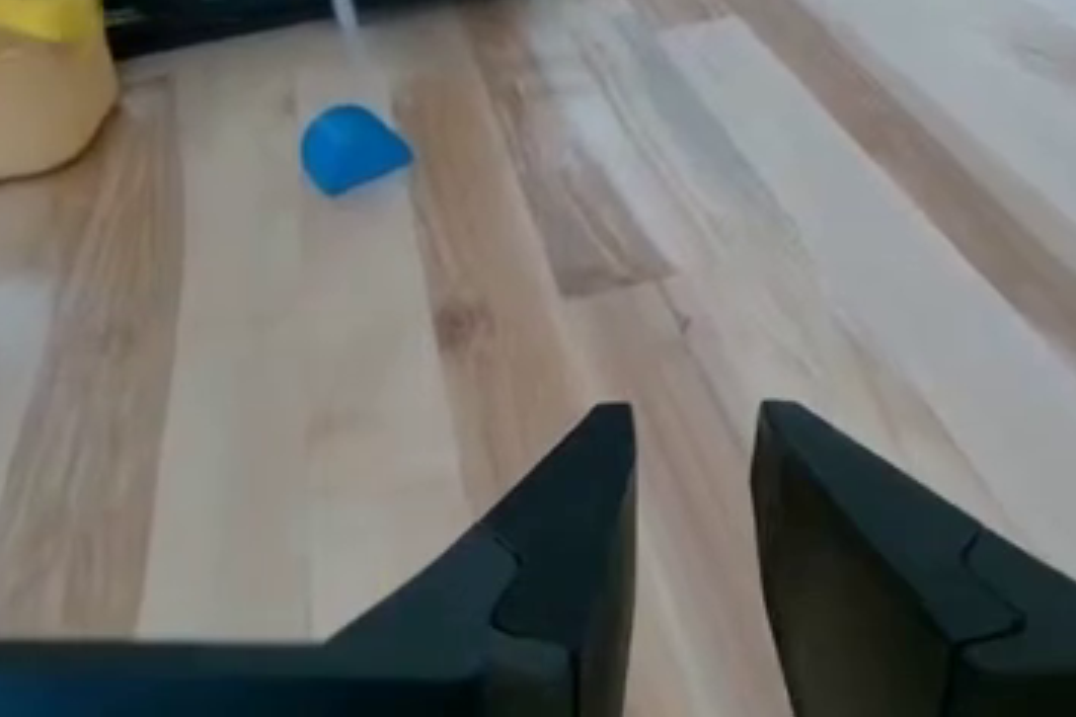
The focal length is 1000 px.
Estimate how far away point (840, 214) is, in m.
0.357
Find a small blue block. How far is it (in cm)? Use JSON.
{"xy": [357, 150], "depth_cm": 40.1}
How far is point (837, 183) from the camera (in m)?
0.371
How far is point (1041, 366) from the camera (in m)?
0.289
